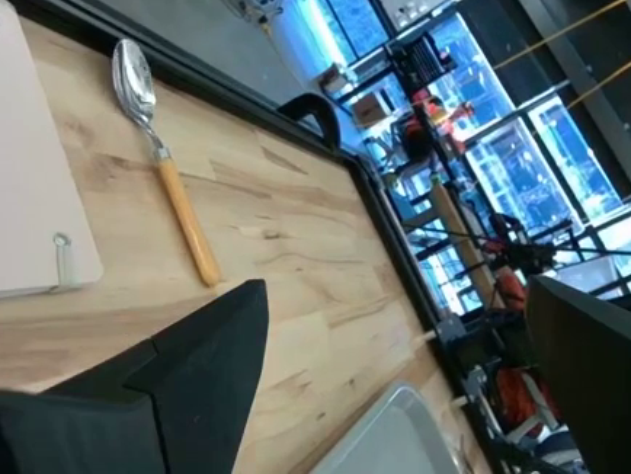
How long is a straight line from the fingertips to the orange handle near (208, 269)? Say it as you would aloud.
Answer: Twenty-five centimetres.
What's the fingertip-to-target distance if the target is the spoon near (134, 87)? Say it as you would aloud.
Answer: Thirty centimetres.
